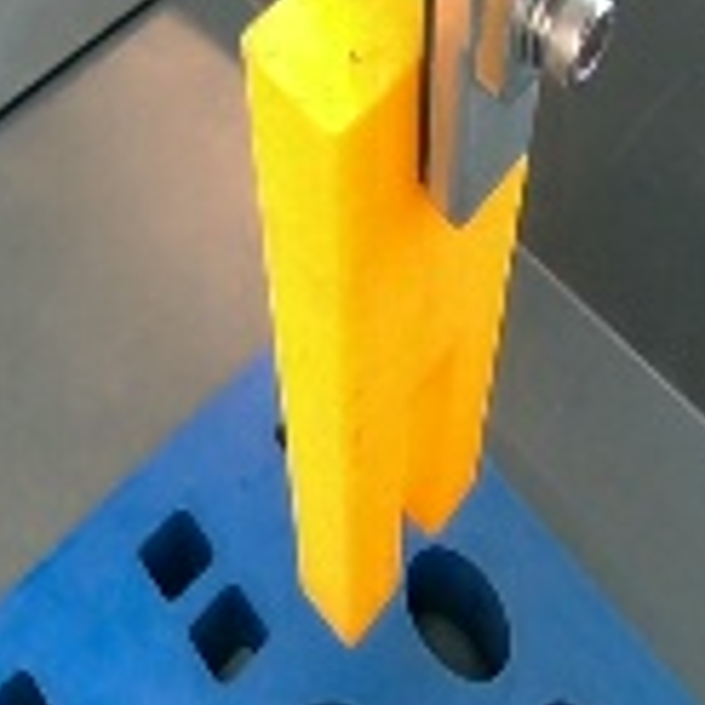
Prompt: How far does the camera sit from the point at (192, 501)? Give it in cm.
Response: 35.9 centimetres

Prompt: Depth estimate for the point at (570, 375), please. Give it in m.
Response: 0.444 metres

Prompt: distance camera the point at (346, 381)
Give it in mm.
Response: 164 millimetres

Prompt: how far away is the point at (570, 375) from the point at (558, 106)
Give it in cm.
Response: 10.0 centimetres

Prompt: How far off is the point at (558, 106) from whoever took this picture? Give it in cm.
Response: 43.4 centimetres

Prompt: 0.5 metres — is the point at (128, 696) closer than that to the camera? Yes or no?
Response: yes

